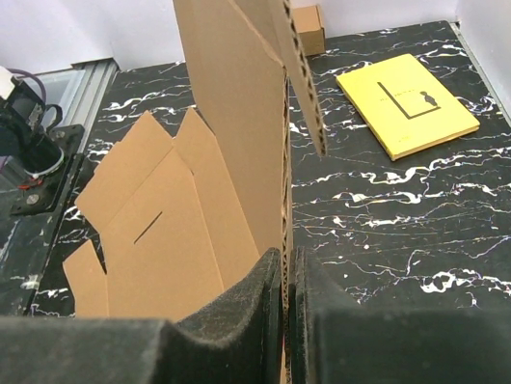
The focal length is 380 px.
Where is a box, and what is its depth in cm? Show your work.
Location: (309, 19)
Endpoints: (306, 7), (315, 54)
Apparent size = sqrt((315 - 306)^2 + (54 - 7)^2) = 48 px
Real size ≈ 10.0 cm
Depth = focal length * real size / apparent size = 380 * 10.0 / 48 = 79.2 cm
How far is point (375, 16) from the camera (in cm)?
79.0
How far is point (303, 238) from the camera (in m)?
0.506
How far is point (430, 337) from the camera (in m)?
0.034
